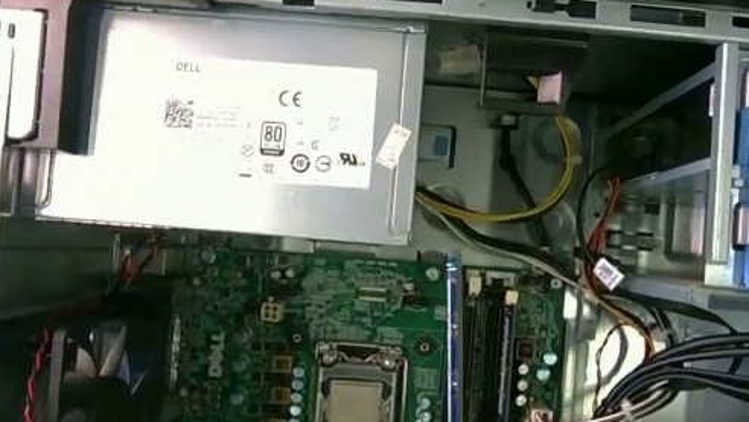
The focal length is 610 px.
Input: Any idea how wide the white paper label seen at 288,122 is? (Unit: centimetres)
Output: A gripper closing on the white paper label seen at 288,122 needs an opening of about 4.1 centimetres.
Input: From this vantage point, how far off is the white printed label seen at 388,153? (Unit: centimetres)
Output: The white printed label seen at 388,153 sits 21.4 centimetres from the camera.
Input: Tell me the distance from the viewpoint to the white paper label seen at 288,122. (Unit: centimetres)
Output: Along the camera's viewing axis, the white paper label seen at 288,122 is 21.5 centimetres out.
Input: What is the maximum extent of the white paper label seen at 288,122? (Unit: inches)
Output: The overall length of the white paper label seen at 288,122 works out to 3.0 inches.
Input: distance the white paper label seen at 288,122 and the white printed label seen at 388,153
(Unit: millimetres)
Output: The distance of the white paper label seen at 288,122 from the white printed label seen at 388,153 is about 37 millimetres.
